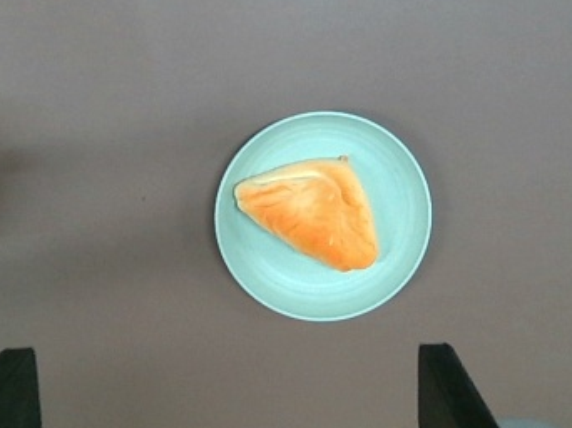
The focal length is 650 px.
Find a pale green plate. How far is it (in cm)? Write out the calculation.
Position in the image: (298, 286)
Opposite edges: (216, 216), (430, 216)
Size in pixels = 430 - 216 = 214 px
Actual size ≈ 19.9 cm
Depth = focal length * actual size / size in pixels = 650 * 19.9 / 214 = 60.4 cm
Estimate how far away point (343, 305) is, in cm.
61.2
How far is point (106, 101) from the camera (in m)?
0.598
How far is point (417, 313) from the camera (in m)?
0.630
